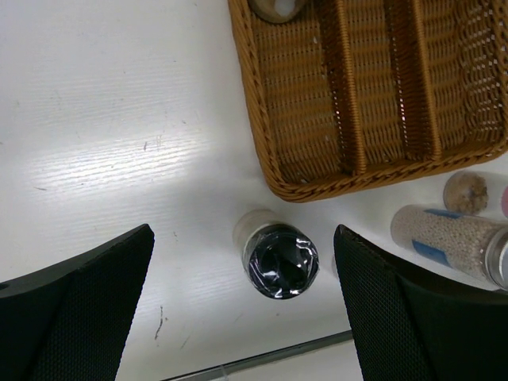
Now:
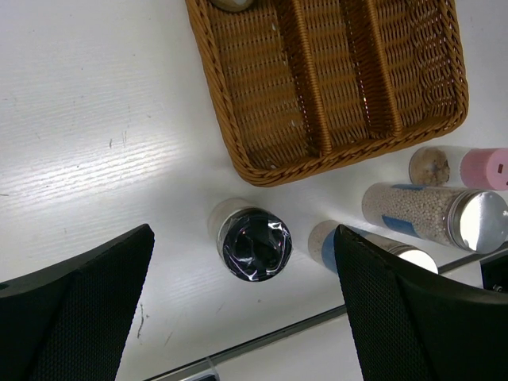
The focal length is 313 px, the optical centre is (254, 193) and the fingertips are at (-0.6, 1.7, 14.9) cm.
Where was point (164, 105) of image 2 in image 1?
[200, 113]
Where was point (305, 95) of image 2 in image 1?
[342, 111]
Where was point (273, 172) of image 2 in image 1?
[304, 188]
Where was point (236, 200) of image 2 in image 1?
[264, 213]
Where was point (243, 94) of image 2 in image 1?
[279, 106]
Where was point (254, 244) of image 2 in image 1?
[281, 262]
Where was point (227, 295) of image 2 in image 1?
[246, 306]
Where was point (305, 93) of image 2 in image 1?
[342, 108]
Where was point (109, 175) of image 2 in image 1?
[142, 178]
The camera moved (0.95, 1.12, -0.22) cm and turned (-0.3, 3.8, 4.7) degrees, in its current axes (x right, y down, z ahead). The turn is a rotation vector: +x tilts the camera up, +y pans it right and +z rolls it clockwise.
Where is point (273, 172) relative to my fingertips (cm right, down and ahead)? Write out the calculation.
Match in image 1: (304, 188)
Lens distortion: small
Corrected for the turn = (304, 188) rotated by (0.3, -3.8, -4.7) degrees = (282, 183)
Parallax in y = 183 − 172 = 11 px
Pixels from centre = 183 − 193 = -10 px
Depth = (focal length × move down − pixels from centre × move ahead) ÷ parallax = (313 × 1.12 − (-10) × (-0.22)) ÷ 11 = (350.56 − 2.2) ÷ 11 = 348.36 ÷ 11 = 31.7 cm
Right of the camera = (x − centre x) × depth ÷ focal length = (273 − 254) × 31.7 ÷ 313 = 1.9 cm
Down from the camera = (y − centre y) × depth ÷ focal length = (172 − 193) × 31.7 ÷ 313 = -2.1 cm
Offset = (right, down, depth) − fingertips = (1.9, -2.1, 31.7) − (-0.6, 1.7, 14.9) = (2.5, -3.8, 16.8) cm
Between the fingers? no
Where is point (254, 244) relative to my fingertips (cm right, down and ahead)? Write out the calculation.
Match in image 1: (281, 262)
Lens distortion: small
Corrected for the turn = (281, 262) rotated by (0.3, -3.8, -4.7) degrees = (266, 258)
Parallax in y = 258 − 244 = 14 px
Pixels from centre = 258 − 193 = 65 px
Depth = (focal length × move down − pixels from centre × move ahead) ÷ parallax = (313 × 1.12 − 65 × (-0.22)) ÷ 14 = (350.56 − (-14.3)) ÷ 14 = 364.86 ÷ 14 = 26.1 cm
Right of the camera = (x − centre x) × depth ÷ focal length = (254 − 254) × 26.1 ÷ 313 = 0.0 cm
Down from the camera = (y − centre y) × depth ÷ focal length = (244 − 193) × 26.1 ÷ 313 = 4.3 cm
Offset = (right, down, depth) − fingertips = (0.0, 4.3, 26.1) − (-0.6, 1.7, 14.9) = (0.6, 2.6, 11.2) cm
Between the fingers? no
